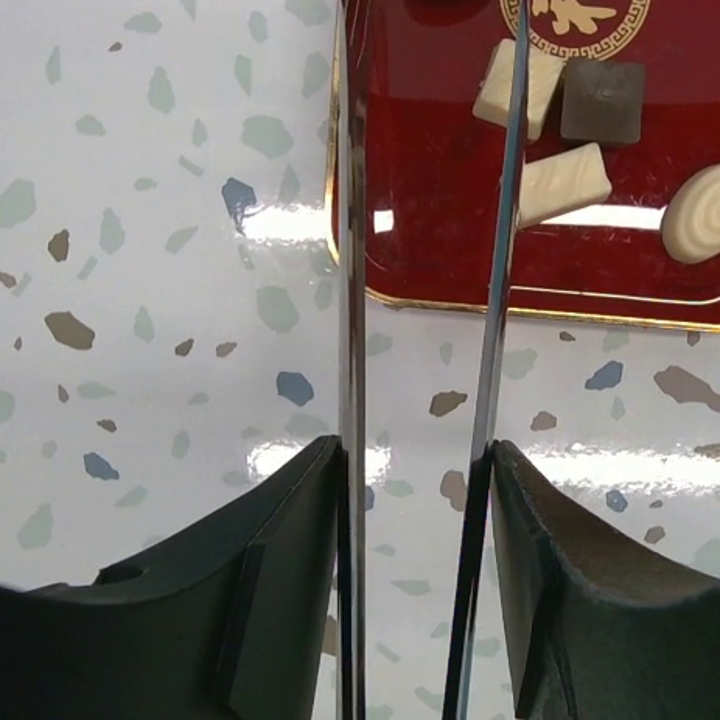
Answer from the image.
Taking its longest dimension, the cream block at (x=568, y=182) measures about 3 centimeters.
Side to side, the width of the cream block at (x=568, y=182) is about 2 centimeters.
